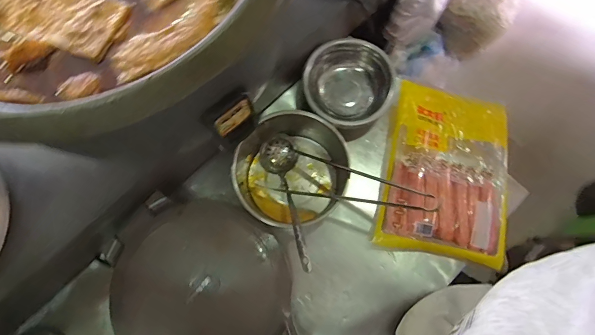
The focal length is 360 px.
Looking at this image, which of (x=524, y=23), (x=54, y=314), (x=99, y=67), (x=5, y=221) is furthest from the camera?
(x=524, y=23)

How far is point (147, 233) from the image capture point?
570 millimetres

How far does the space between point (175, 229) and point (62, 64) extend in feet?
0.986

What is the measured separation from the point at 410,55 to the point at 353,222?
0.970 m

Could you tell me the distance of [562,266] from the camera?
299mm

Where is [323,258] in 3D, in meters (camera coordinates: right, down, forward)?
(0.047, 0.163, 0.643)

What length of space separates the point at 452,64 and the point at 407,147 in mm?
997

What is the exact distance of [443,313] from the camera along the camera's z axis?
0.530 meters

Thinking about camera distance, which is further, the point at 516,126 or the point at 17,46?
the point at 516,126

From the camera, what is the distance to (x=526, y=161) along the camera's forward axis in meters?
1.506

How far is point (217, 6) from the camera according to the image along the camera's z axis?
36.4 cm

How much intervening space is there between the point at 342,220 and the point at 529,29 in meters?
1.307

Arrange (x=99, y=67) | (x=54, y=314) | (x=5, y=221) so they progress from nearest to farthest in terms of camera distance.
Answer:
(x=99, y=67)
(x=5, y=221)
(x=54, y=314)

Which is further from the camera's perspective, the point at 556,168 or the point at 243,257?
the point at 556,168

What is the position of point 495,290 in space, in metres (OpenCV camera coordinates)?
(0.156, 0.097, 0.282)

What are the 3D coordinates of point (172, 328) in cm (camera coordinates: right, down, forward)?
(-18.8, 24.1, 53.9)

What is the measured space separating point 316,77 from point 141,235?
389 millimetres

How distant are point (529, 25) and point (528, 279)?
4.947 ft

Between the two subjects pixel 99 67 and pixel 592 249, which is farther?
pixel 99 67

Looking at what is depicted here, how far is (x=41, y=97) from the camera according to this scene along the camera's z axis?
1.114 ft

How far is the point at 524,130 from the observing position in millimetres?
1499

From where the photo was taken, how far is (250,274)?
57.0cm

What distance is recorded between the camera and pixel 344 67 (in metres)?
0.671
